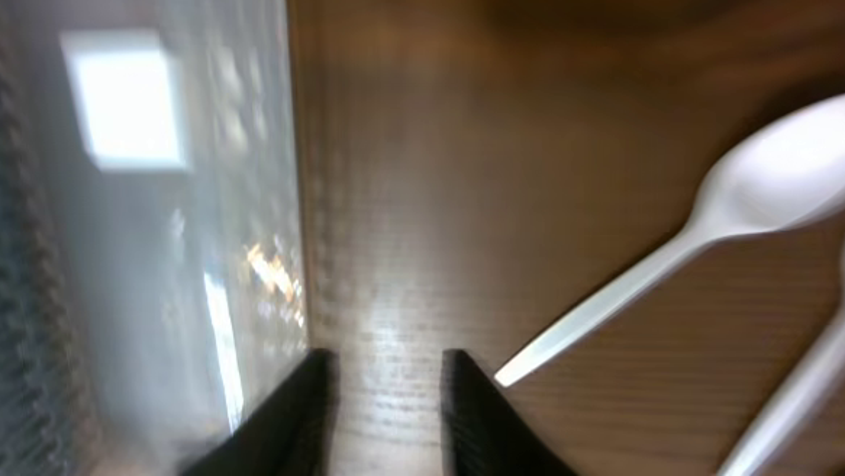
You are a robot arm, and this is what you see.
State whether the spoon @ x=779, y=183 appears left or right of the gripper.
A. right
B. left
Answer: A
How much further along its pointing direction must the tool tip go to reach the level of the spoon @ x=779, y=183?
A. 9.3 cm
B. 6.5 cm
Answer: A
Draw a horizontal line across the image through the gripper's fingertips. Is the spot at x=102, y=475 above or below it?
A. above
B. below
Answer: B
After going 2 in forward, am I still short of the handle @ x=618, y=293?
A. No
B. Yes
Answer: B
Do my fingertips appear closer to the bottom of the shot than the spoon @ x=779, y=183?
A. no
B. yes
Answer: B
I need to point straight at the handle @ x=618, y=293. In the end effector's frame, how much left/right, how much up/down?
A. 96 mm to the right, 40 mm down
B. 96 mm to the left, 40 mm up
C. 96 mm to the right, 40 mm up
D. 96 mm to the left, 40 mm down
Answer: A
